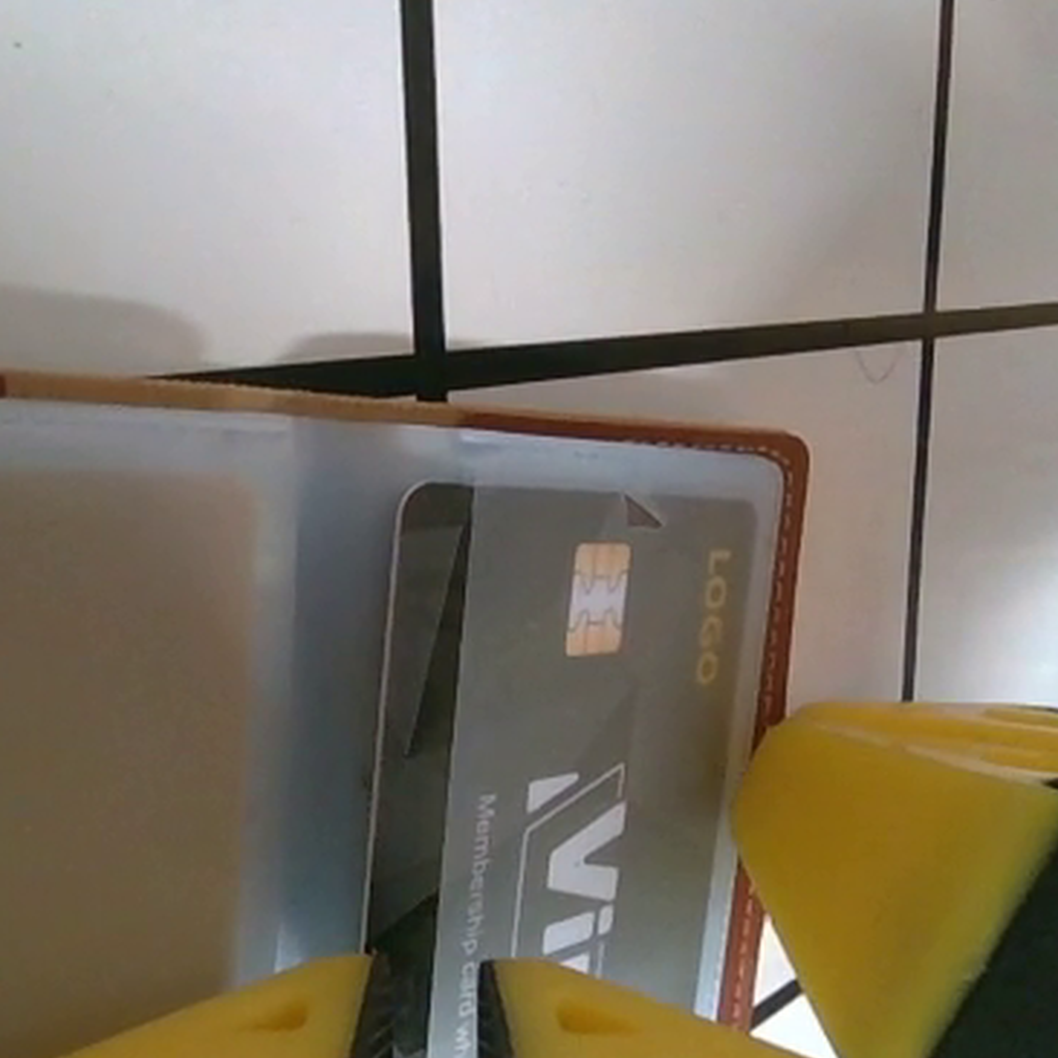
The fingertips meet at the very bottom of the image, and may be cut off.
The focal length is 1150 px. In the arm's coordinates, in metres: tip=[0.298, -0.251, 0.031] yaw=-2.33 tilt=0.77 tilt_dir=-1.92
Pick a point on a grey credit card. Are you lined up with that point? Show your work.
Grey credit card: pixel (570, 732)
Spot straight below the gripper: (393, 984)
Gap right in the image ~ 0.022 m
Gap up in the image ~ 0.018 m
Image right, in the arm's axes = (cos(yaw), sin(yaw)) = (cos(-2.33), sin(-2.33)) = (-0.688, -0.725)
Image up, in the arm's axes = (-sin(yaw), cos(yaw)) = (0.725, -0.688)
Move = gap right * image right + gap up * image up = 0.022 * (-0.688, -0.725) + 0.018 * (0.725, -0.688) = (-0.002, -0.028) m
Goal = tip + move = (0.298, -0.251) + (-0.002, -0.028) = (0.296, -0.279) m
Length of the move = sqrt((-0.002)**2 + (-0.028)**2) = 0.028 m
Lined up (within 0.02 m)? 0.028 >= 0.02, so no
